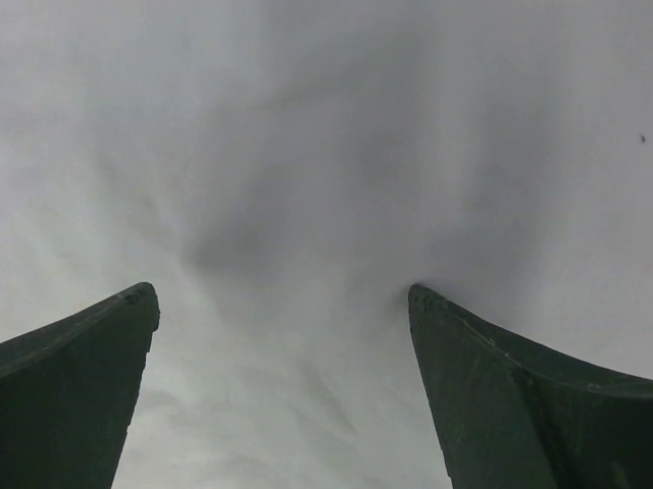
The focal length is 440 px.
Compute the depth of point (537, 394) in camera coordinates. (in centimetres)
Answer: About 7.3 cm
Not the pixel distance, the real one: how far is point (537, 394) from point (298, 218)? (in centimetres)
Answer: About 9.6 cm
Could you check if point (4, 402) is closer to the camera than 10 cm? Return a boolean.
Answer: True
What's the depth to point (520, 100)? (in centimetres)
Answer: About 12.7 cm
